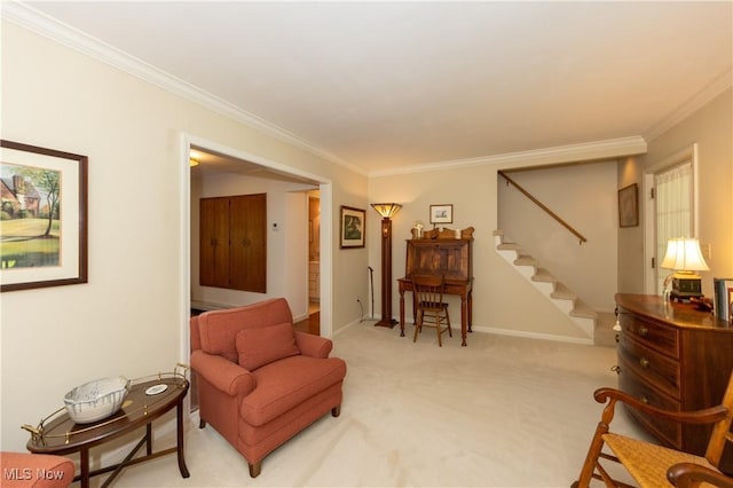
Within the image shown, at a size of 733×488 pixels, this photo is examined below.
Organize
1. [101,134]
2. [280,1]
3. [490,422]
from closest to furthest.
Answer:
1. [280,1]
2. [101,134]
3. [490,422]

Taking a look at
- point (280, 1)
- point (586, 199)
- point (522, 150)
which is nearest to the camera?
point (280, 1)

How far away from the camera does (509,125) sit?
9.98ft

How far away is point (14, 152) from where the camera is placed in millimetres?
1467

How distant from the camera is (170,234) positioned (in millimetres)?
2152

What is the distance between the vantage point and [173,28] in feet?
5.35

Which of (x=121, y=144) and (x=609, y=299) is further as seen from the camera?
(x=609, y=299)

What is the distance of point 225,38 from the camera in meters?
1.72

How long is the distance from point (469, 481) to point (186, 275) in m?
2.28

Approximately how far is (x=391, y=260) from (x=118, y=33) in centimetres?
382

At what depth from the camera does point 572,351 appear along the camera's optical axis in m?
3.60

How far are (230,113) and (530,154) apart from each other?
3630 mm

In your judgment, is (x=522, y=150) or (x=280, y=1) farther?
(x=522, y=150)

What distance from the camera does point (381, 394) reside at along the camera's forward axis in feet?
8.57

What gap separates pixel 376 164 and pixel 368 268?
1.72 metres

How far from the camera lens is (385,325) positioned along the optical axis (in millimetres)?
4594

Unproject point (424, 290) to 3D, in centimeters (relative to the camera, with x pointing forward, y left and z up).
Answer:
(411, -79, -64)

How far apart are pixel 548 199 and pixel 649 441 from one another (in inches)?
148

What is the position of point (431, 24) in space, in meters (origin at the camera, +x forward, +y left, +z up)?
(1.61, -0.35, 1.18)

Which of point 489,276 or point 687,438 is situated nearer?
point 687,438

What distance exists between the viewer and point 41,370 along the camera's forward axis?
156 centimetres

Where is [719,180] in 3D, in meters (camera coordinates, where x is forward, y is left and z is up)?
(2.26, -2.66, 0.48)

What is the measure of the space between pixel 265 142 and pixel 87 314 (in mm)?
1985
